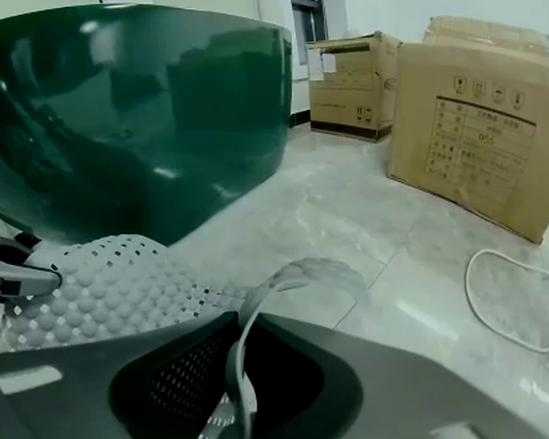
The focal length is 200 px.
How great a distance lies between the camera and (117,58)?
0.226m

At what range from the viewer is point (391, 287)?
377 millimetres

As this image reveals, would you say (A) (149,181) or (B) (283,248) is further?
(B) (283,248)

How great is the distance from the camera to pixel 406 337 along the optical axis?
0.292 metres

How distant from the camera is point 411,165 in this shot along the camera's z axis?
1.976 ft

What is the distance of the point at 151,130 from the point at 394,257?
23.20 inches

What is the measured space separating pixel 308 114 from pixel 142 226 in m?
1.416

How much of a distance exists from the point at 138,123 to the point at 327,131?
1.101m

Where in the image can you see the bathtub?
(90, 105)

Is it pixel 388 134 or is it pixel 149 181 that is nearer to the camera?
pixel 149 181

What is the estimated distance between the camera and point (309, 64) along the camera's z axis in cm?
98.3

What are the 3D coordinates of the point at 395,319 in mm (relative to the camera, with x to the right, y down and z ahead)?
(218, 175, 319)

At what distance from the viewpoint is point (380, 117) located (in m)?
0.918

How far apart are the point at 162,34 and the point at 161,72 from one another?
7.7cm

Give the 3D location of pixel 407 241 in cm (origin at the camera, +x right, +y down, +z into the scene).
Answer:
(32.8, 5.4, 46.2)

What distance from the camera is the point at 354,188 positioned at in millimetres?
669

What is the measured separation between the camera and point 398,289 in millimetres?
369

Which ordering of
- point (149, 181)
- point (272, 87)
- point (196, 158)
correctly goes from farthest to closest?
point (272, 87), point (196, 158), point (149, 181)
